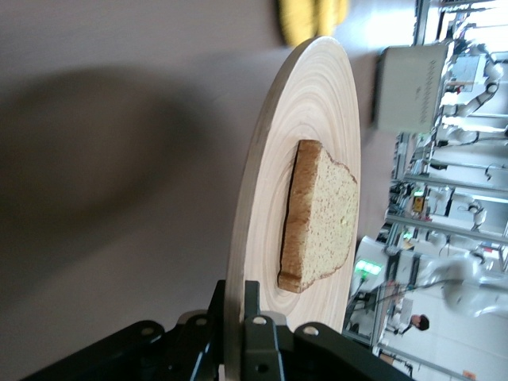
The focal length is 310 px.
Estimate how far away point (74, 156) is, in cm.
20.0
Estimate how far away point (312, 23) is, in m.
0.426
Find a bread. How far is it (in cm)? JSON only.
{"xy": [325, 213], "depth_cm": 24.3}
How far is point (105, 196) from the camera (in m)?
0.225
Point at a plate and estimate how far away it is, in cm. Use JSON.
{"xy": [317, 104], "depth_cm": 23.2}
